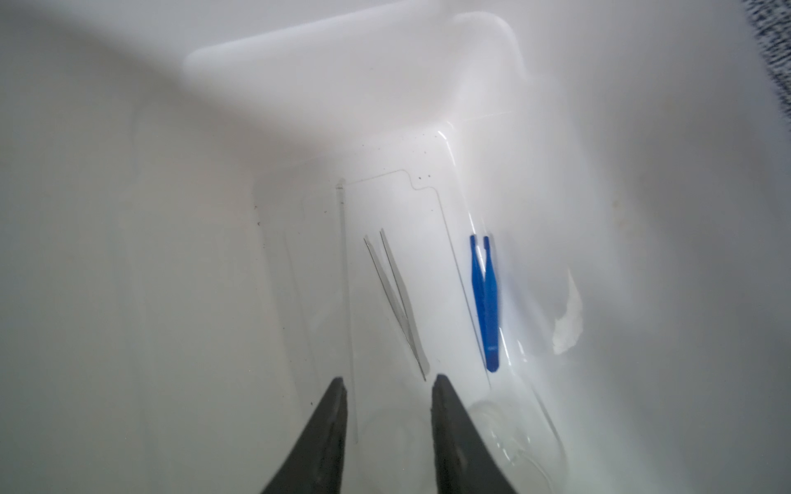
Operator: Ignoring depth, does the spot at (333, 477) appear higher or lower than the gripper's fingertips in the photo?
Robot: Lower
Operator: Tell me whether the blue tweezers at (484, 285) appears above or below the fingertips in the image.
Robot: Above
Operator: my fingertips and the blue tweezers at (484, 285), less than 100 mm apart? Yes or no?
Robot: No
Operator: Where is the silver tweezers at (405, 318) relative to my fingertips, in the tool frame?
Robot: 20 mm to the right, 74 mm down, 118 mm forward
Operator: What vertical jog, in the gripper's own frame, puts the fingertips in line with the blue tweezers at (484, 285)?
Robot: 49 mm down
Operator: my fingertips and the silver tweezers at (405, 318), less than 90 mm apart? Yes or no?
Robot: No
